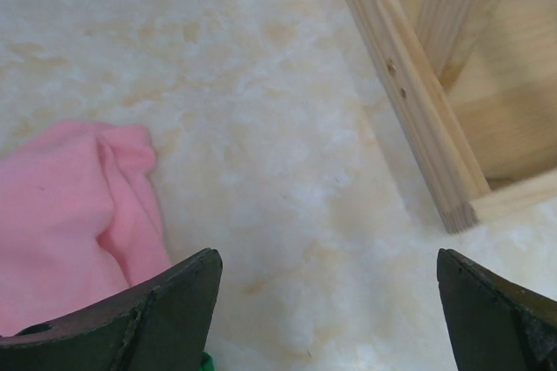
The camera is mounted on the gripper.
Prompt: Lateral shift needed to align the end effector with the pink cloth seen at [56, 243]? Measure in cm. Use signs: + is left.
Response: +16.6

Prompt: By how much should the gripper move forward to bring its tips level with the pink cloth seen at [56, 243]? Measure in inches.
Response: 2.0

